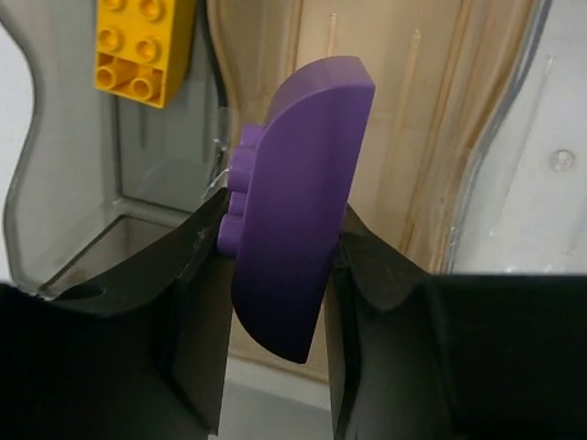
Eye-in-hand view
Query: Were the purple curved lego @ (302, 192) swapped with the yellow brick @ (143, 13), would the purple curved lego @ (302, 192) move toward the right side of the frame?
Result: no
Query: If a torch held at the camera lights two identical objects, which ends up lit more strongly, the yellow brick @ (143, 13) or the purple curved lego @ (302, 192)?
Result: the purple curved lego
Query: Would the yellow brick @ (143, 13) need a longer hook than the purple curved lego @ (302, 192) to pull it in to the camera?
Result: yes
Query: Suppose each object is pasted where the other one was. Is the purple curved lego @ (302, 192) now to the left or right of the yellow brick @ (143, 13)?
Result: left
